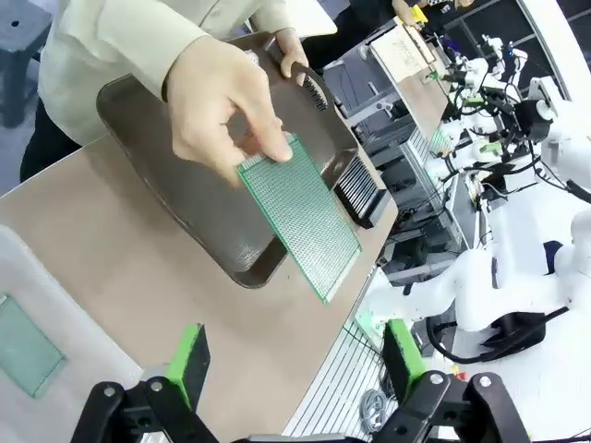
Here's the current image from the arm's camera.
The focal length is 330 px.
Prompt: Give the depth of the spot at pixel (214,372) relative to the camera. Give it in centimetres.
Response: 49.1 centimetres

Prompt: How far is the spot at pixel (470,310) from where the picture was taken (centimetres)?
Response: 80.1 centimetres

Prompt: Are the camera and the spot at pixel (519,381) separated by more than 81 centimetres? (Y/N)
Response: Y

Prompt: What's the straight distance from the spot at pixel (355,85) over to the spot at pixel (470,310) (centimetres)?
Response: 286.4 centimetres

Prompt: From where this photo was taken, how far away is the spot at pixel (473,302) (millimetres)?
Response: 802 millimetres

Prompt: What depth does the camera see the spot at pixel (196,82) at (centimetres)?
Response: 23.6 centimetres

